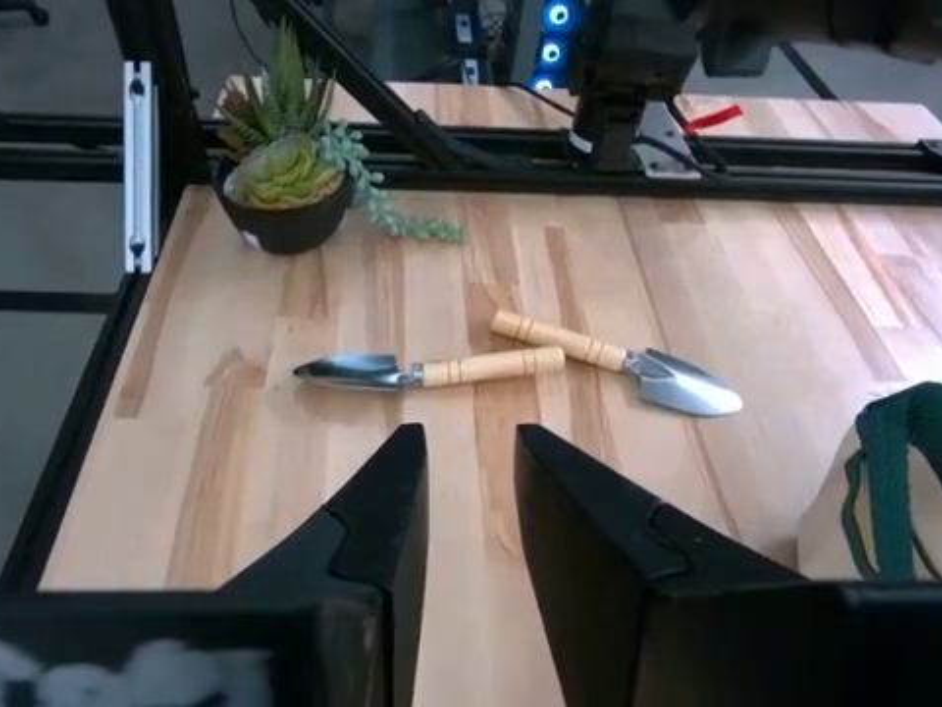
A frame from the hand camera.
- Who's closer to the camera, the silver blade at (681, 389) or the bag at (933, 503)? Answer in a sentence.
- Looking at the silver blade at (681, 389) and the bag at (933, 503), what sits nearer the lens is the bag.
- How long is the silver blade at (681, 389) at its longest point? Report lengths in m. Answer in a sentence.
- The actual length of the silver blade at (681, 389) is close to 0.079 meters.
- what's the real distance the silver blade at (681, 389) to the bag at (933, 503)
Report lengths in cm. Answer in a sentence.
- distance from the silver blade at (681, 389) to the bag at (933, 503) is roughly 18.7 centimeters
